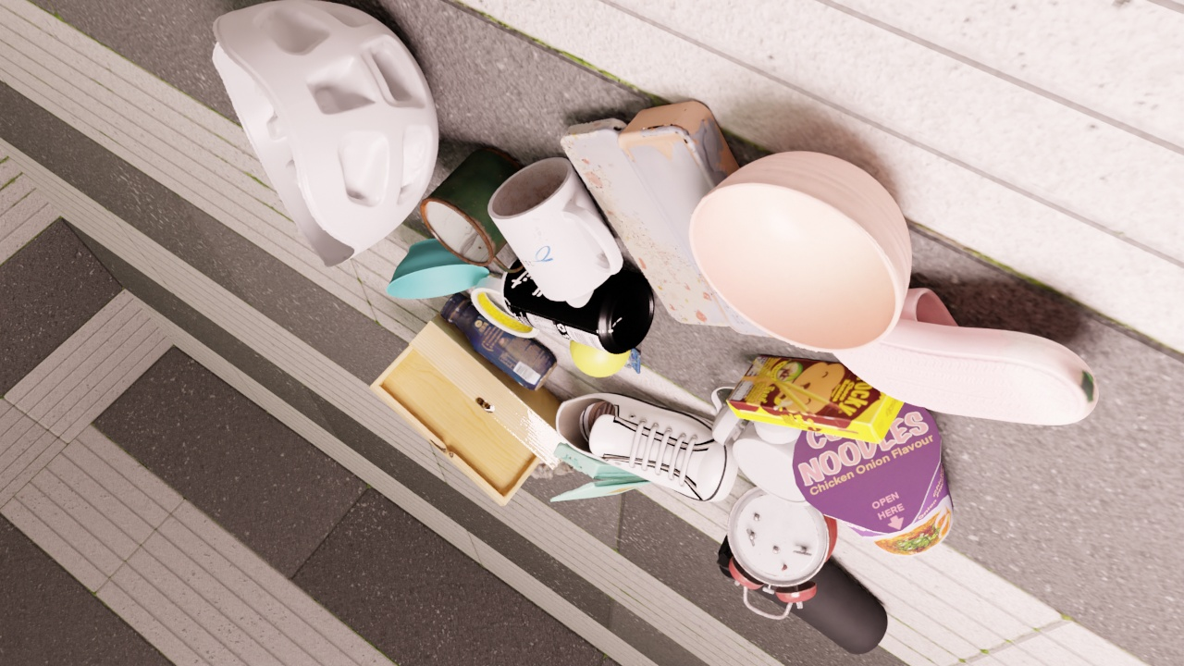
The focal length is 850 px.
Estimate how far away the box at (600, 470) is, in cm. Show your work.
Edge pixels: (550, 501), (649, 482)
True size across the line of sight ≈ 13.1 cm
Apparent size = √((649 - 550)² + (501 - 482)²) = 101 px
Depth = focal length × true size / apparent size = 850 × 13.1 / 101 = 110.2 cm
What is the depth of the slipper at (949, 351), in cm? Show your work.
Edge pixels: (834, 352), (1098, 395)
True size across the line of sight ≈ 18.8 cm
Apparent size = √((1098 - 834)² + (395 - 352)²) = 267 px
Depth = focal length × true size / apparent size = 850 × 18.8 / 267 = 59.9 cm
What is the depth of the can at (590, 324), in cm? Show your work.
Edge pixels: (504, 301), (654, 305)
True size across the line of sight ≈ 14.9 cm
Apparent size = √((654 - 504)² + (305 - 301)²) = 150 px
Depth = focal length × true size / apparent size = 850 × 14.9 / 150 = 84.4 cm
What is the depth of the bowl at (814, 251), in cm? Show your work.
Edge pixels: (690, 248), (910, 248)
True size across the line of sight ≈ 14.7 cm
Apparent size = 910 - 690 = 220 px
Depth = focal length × true size / apparent size = 850 × 14.7 / 220 = 56.8 cm
